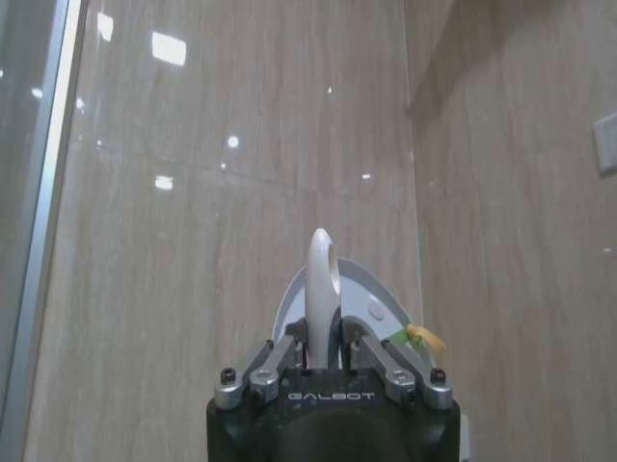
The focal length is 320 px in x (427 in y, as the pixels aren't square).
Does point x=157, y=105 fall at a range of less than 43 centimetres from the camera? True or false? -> False.
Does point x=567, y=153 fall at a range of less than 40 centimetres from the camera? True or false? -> False.
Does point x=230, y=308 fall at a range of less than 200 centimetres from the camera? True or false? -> True.
